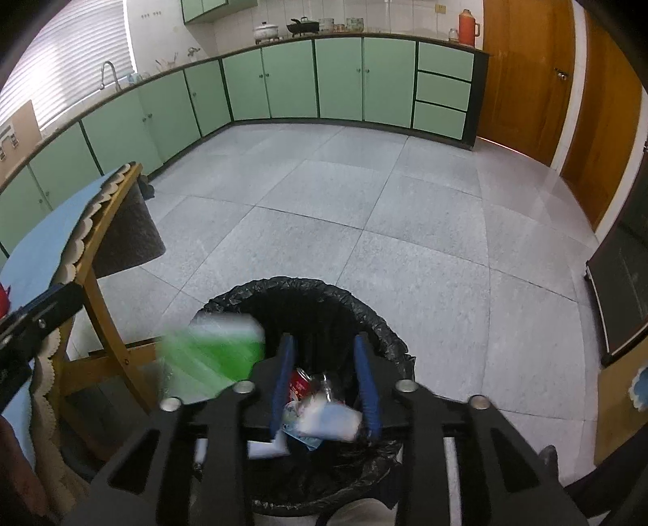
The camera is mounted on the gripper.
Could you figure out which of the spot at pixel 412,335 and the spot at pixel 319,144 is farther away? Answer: The spot at pixel 319,144.
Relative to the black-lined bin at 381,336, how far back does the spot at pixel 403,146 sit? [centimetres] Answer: 109.0 cm.
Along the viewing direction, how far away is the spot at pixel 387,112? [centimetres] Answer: 148.5 cm.
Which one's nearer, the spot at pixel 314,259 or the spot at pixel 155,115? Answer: The spot at pixel 314,259.
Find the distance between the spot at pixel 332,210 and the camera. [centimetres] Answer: 99.6 cm.
